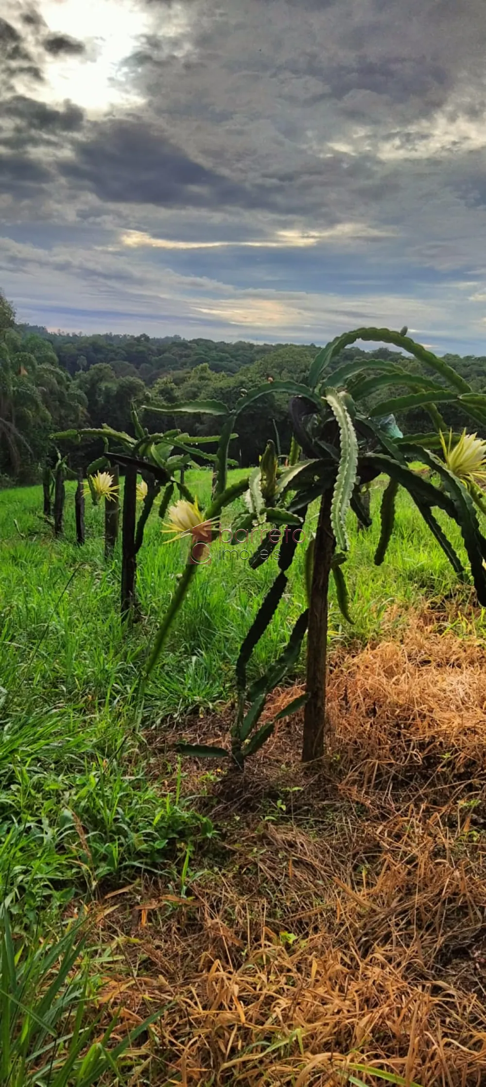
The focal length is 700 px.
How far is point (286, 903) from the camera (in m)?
2.609
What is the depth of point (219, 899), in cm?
263.4
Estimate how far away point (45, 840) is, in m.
2.758
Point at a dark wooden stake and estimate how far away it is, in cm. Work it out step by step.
Position in the image: (318, 637)
Opposite edges: (311, 761), (326, 491)
Apparent size = √((326 - 311)² + (761 - 491)²) = 270 px
True size ≈ 125.0 cm
Distance = focal length · true size / apparent size = 700 · 125.0 / 270 = 324.1 cm
